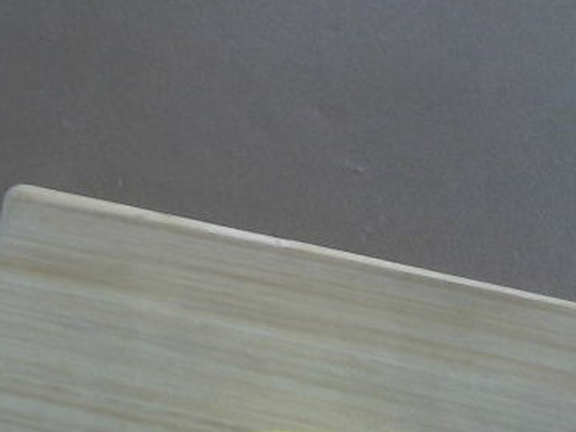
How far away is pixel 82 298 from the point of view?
157 mm

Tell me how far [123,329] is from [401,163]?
83mm

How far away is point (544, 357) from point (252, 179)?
78 mm

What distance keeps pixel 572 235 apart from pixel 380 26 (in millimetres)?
73

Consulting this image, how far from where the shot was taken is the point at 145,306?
159 millimetres

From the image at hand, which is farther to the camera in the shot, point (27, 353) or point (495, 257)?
point (495, 257)

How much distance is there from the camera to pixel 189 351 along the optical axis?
0.518 ft

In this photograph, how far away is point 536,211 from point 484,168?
17 millimetres

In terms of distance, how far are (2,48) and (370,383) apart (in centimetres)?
12.5

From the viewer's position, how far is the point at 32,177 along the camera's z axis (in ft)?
0.599

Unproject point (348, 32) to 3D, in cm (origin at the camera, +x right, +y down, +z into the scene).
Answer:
(1.6, -4.9, 19.8)

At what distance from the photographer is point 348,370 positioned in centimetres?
16.1

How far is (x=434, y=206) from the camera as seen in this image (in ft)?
0.629

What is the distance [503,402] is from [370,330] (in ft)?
0.103

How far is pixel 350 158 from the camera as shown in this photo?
0.629 ft

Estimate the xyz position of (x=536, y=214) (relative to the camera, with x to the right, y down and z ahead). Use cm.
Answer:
(6.3, -0.1, 19.4)

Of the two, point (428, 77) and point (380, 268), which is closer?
point (380, 268)

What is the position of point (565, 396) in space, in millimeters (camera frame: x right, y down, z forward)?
(59, 38, 166)

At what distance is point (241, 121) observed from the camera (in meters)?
0.191

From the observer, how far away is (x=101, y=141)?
0.610 ft

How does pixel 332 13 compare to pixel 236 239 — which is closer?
pixel 236 239
